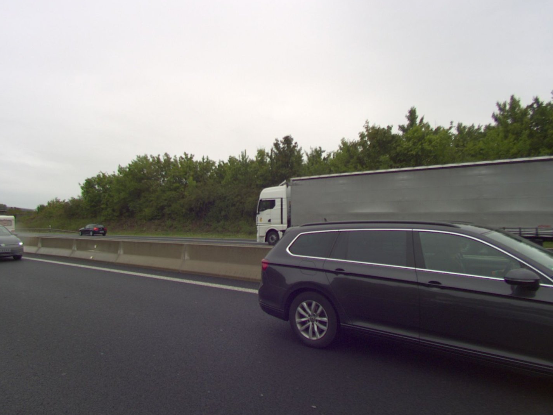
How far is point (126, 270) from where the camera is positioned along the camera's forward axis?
38.1ft

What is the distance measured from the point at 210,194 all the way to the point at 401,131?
2171cm

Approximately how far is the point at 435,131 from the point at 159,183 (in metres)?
34.7

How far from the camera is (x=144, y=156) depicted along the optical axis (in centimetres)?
5690

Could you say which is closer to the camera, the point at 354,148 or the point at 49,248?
the point at 49,248

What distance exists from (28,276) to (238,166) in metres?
37.5

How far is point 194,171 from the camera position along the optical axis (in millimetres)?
49835

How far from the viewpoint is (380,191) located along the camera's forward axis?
2020 cm

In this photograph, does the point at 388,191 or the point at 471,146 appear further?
the point at 471,146

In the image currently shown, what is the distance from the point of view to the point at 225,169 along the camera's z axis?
50594 millimetres

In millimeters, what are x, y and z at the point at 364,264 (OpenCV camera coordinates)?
(904, 581, 4103)

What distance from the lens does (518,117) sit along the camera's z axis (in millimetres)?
31637

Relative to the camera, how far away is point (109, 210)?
5768 cm

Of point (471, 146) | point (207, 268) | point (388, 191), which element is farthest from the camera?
point (471, 146)

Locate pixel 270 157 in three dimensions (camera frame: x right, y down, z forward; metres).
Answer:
(-0.74, -5.76, 45.58)

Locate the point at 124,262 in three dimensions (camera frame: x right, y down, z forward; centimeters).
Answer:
(-516, 181, 1271)

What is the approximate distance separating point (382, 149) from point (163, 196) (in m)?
28.9

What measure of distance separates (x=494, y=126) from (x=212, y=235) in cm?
2775

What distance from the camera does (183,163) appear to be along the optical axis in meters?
53.8

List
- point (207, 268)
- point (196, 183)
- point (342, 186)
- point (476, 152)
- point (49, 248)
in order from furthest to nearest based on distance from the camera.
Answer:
point (196, 183) > point (476, 152) > point (342, 186) > point (49, 248) > point (207, 268)

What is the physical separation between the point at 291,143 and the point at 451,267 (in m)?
40.5

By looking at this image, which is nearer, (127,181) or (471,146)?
(471,146)

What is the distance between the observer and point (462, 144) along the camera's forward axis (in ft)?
131
